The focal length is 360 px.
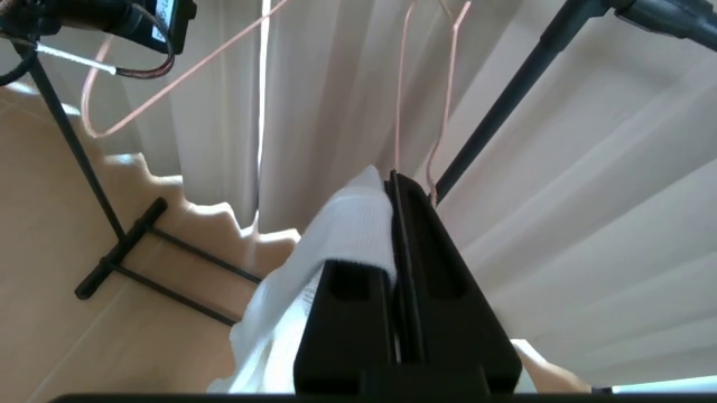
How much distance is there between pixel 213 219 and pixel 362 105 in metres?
0.81

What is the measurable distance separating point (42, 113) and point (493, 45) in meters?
1.67

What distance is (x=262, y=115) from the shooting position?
0.87 meters

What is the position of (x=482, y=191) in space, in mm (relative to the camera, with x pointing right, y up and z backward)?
(286, 21, -821)

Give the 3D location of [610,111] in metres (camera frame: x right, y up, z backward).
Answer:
(0.405, 0.143, -0.571)

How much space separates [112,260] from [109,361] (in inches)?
11.97

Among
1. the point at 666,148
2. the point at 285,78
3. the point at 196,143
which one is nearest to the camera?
the point at 666,148

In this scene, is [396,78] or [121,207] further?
[121,207]

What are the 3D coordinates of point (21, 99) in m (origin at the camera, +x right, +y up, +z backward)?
(-1.325, 0.405, -1.421)

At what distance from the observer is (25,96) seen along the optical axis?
56.21 inches

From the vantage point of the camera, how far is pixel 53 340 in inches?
39.46

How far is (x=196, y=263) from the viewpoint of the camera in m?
1.21

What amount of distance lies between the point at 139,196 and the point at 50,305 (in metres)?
0.42

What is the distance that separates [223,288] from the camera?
1180 mm

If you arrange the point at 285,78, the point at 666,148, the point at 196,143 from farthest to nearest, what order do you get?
the point at 196,143
the point at 285,78
the point at 666,148

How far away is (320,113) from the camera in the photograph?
31.68 inches

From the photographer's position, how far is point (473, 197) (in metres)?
0.85

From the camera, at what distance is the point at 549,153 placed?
0.68 meters

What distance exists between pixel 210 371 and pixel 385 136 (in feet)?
2.76

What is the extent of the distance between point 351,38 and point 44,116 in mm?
1432

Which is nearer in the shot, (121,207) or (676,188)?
(676,188)

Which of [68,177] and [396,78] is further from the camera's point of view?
[68,177]

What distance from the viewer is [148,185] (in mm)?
1327
